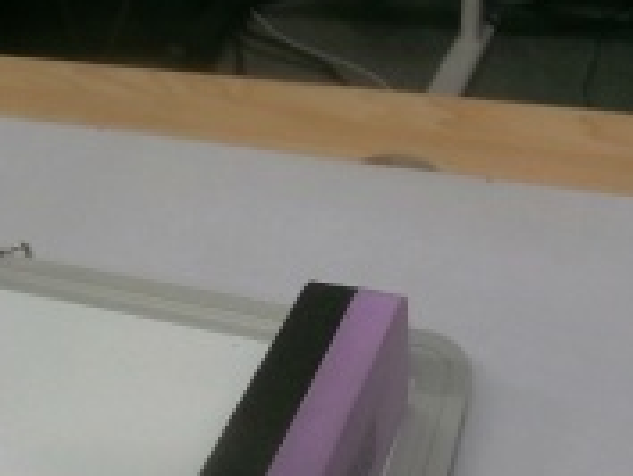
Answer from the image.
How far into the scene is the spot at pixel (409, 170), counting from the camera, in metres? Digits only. 0.362
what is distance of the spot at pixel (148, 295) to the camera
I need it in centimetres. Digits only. 29.0
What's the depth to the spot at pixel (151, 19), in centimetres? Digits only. 157.7
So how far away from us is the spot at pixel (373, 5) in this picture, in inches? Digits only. 78.8
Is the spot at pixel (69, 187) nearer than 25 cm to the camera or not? no
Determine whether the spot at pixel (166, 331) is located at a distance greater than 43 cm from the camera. no
